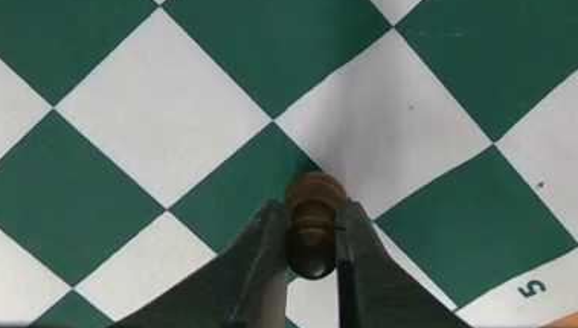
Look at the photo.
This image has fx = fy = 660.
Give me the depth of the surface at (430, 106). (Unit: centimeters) 15.4 centimeters
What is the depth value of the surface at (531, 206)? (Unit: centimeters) 16.4 centimeters
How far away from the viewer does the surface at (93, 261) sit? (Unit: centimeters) 18.0 centimeters
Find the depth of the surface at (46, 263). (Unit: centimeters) 18.1 centimeters
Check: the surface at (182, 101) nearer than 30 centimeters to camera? yes
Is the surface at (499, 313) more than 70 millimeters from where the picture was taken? yes
